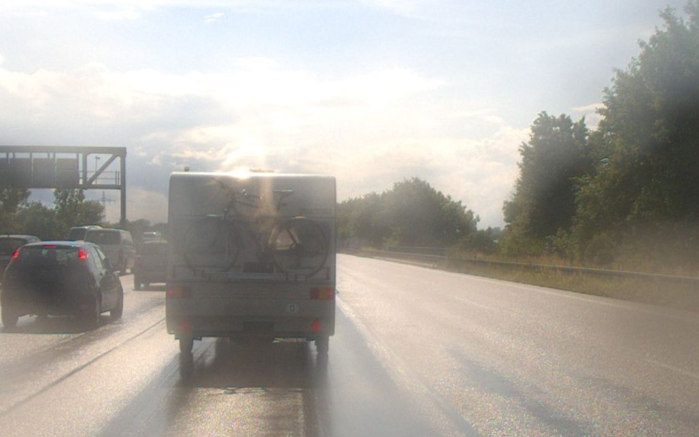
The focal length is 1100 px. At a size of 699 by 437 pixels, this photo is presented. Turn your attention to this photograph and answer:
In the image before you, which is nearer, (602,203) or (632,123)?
(632,123)

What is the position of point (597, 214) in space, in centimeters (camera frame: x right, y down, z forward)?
(1116, -16, 4979)

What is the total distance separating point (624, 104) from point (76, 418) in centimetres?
3264

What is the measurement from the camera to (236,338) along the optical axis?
14028 millimetres

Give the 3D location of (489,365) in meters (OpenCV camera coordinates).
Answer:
(1.80, 1.80, 14.20)

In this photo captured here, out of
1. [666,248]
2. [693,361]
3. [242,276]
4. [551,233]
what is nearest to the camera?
[242,276]

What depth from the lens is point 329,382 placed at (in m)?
13.7

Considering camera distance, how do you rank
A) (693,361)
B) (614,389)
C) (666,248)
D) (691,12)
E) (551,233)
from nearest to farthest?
(614,389) < (693,361) < (691,12) < (666,248) < (551,233)

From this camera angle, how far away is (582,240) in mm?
50318

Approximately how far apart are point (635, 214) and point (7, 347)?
35277mm

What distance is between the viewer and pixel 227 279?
13138mm

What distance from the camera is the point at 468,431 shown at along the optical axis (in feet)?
29.5

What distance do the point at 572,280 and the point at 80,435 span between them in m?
33.7

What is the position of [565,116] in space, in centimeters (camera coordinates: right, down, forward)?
(1241, -555, 6357)

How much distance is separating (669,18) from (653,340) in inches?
947

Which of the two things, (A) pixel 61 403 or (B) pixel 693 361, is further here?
(B) pixel 693 361

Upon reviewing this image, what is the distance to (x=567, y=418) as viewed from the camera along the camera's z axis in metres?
9.92

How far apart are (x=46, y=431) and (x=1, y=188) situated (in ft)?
243

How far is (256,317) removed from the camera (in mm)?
13642

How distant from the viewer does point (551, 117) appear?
6355 cm

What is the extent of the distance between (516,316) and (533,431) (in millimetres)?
14841

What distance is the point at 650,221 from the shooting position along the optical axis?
4403cm

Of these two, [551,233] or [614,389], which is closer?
[614,389]
